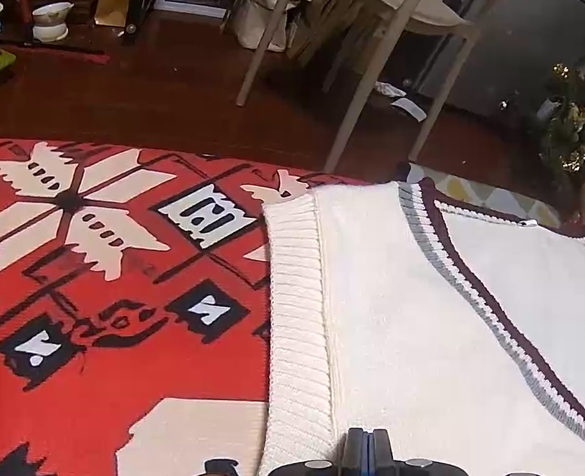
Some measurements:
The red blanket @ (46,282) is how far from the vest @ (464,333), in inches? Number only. 7.2
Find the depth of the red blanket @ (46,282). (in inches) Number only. 6.8
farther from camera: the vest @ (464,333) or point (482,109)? point (482,109)
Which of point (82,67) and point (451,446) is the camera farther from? point (82,67)
